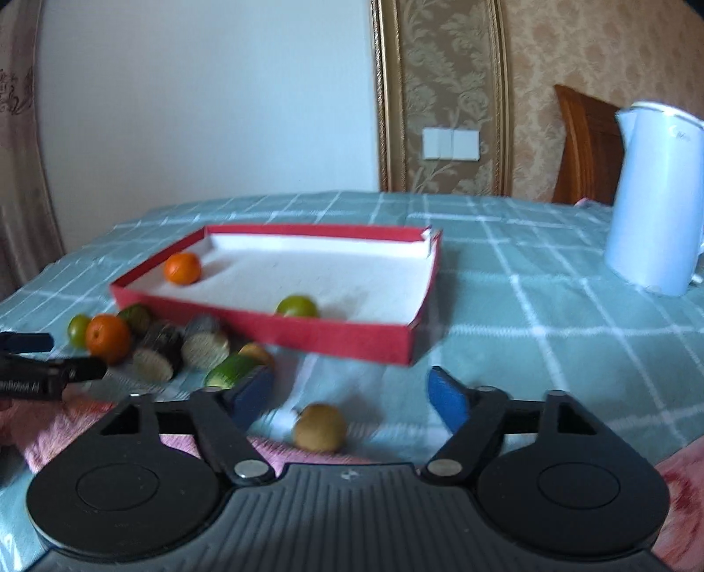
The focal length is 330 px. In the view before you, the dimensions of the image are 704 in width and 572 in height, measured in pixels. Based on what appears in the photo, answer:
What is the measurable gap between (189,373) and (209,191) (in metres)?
0.86

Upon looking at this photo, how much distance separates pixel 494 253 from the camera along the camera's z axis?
14.86 inches

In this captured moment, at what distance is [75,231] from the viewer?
915 mm

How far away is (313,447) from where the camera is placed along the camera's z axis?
0.482 feet

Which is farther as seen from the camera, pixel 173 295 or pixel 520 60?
pixel 520 60

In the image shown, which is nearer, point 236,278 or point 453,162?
point 236,278

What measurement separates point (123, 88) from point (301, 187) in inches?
28.37

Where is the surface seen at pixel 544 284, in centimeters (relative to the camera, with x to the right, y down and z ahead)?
(20.6, -1.0, 30.5)

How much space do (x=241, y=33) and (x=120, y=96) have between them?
1.468 feet

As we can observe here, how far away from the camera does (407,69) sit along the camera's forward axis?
0.73 m

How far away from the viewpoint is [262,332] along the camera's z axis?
232 millimetres

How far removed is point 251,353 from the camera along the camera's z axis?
0.666ft

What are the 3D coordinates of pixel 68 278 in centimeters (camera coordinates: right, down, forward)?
(-46.8, -2.4, 40.0)

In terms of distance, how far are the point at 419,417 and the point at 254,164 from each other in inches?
36.00

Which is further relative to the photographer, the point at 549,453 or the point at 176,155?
the point at 176,155

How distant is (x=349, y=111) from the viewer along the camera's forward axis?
0.85m

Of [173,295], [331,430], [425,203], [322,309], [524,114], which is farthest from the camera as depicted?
[524,114]

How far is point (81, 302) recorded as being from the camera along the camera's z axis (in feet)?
1.07

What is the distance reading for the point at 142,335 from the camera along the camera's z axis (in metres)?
0.25

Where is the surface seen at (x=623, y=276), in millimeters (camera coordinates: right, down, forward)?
(344, -20, 306)

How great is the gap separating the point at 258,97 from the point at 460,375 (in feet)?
3.05

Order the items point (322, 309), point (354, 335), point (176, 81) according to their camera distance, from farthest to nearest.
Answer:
point (176, 81)
point (322, 309)
point (354, 335)

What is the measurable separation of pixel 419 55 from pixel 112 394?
37.79 inches
